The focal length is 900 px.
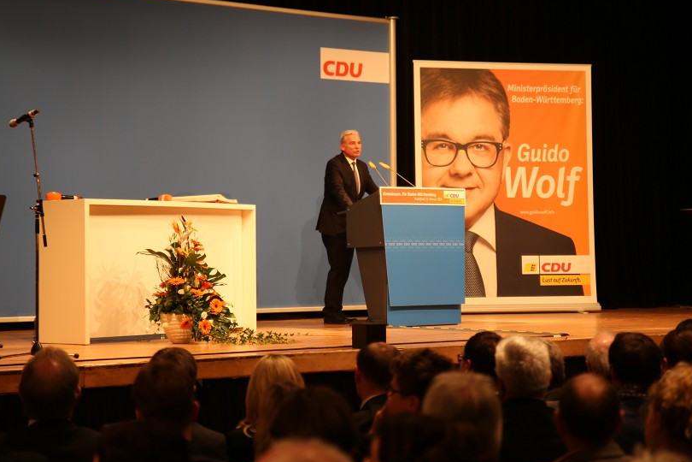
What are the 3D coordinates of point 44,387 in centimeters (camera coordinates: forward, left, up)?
(270, 90, -47)

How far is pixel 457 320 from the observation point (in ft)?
22.5

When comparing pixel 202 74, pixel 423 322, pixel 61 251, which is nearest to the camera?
pixel 61 251

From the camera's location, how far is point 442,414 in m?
2.16

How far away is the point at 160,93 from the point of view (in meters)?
7.66

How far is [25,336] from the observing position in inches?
252

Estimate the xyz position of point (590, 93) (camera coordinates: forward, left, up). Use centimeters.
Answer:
(905, -245, 137)

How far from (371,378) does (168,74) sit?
4.99m

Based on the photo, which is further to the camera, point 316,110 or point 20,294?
point 316,110

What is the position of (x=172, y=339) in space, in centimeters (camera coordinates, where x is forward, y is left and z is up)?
(553, 106, -66)

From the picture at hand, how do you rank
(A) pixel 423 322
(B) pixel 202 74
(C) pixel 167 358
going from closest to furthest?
(C) pixel 167 358 < (A) pixel 423 322 < (B) pixel 202 74

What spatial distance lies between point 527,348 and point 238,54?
5.68 meters

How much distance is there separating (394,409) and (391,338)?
2.91m

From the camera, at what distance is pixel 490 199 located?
8.68 metres

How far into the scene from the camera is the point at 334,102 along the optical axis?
8.44 meters

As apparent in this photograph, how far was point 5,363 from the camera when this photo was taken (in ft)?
14.6

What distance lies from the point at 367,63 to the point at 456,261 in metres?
2.70

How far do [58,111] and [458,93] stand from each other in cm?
368

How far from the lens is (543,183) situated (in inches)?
349

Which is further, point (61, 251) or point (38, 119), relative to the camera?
point (38, 119)

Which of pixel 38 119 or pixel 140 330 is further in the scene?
pixel 38 119

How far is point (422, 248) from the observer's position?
6.58 metres

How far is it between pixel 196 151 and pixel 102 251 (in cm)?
238
